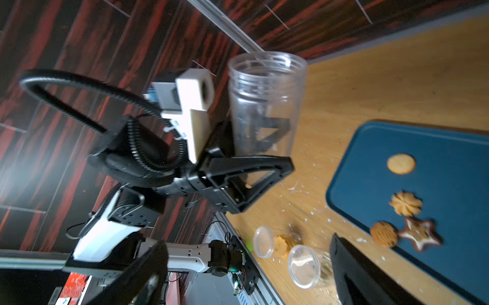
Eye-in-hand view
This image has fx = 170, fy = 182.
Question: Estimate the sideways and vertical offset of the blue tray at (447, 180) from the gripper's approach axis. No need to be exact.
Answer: Go 33 centimetres right and 8 centimetres down.

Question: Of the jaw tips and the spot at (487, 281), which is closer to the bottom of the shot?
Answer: The spot at (487, 281) is nearer the bottom of the shot than the jaw tips.

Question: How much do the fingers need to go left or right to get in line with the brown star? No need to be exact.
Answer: Approximately 28 centimetres right.

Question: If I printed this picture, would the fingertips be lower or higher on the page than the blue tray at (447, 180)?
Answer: The fingertips are lower in the picture.

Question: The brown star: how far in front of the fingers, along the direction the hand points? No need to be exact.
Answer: Approximately 14 centimetres.

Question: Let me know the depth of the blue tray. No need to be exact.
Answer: Looks like 29 centimetres.

